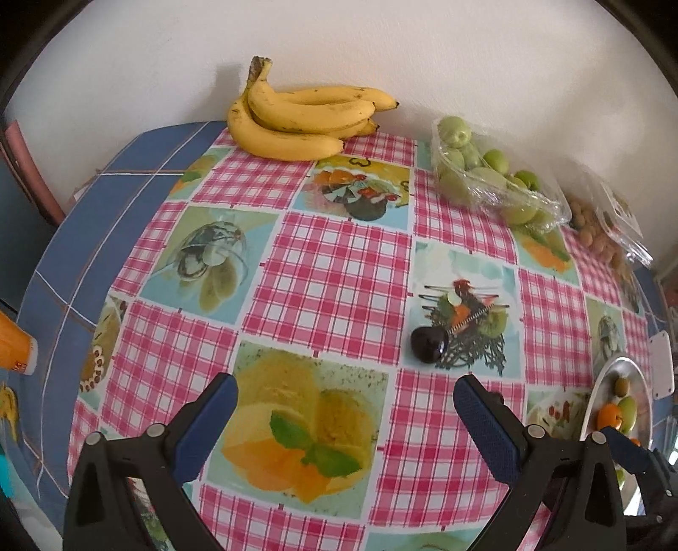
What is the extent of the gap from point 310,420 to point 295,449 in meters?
0.025

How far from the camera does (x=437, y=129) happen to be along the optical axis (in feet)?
0.821

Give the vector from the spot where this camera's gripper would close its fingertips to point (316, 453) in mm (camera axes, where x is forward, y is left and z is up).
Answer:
(27, 18, -73)

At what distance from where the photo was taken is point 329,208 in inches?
9.75

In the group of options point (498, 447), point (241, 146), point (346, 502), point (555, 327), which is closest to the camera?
point (498, 447)

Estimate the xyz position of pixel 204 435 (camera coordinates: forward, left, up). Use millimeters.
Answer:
(72, 48, -48)

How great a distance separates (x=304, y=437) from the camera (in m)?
0.162

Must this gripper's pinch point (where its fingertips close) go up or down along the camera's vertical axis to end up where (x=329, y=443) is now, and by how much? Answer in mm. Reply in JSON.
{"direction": "down", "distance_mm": 66}

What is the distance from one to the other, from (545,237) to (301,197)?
12.48 inches

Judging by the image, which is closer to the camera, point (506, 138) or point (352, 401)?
point (352, 401)

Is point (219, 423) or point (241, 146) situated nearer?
point (219, 423)

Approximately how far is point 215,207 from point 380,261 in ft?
0.600

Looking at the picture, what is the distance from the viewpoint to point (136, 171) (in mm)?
286

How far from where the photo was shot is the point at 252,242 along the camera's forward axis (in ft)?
0.745

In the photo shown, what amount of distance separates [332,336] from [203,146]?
1.145 feet

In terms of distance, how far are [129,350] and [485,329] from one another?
1.055 feet

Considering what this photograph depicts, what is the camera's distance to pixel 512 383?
183 millimetres

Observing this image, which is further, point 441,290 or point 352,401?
point 441,290

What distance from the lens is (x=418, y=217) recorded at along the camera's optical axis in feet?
0.822

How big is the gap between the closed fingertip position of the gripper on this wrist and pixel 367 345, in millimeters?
66

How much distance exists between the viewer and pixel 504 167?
0.880 feet

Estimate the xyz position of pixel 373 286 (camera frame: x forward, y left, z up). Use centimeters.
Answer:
(21.5, -2.5, 0.9)

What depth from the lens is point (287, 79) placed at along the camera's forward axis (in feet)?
0.882

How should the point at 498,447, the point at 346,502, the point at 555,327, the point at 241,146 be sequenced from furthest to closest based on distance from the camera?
the point at 241,146
the point at 555,327
the point at 346,502
the point at 498,447

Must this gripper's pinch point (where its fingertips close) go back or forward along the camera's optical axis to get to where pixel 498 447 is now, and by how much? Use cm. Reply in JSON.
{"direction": "back", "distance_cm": 6.6}

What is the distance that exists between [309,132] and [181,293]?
0.739 feet

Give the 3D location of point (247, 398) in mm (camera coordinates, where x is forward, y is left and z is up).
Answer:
(170, 70, -73)
